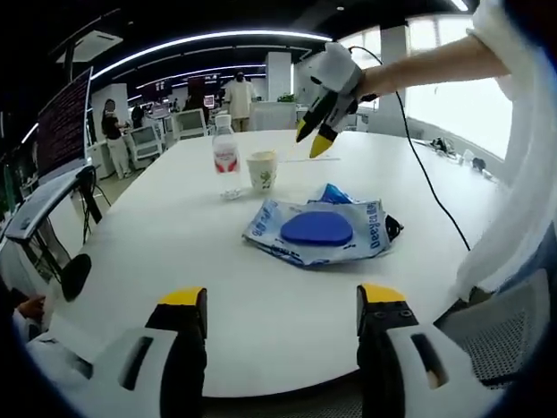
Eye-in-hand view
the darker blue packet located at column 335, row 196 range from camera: 34.9 cm
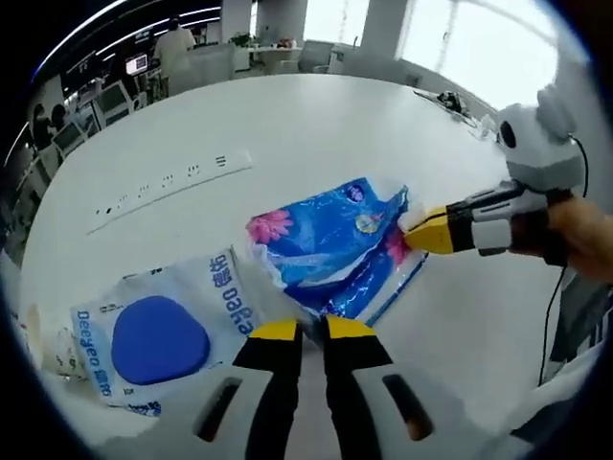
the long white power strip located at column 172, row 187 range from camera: 21.8 cm
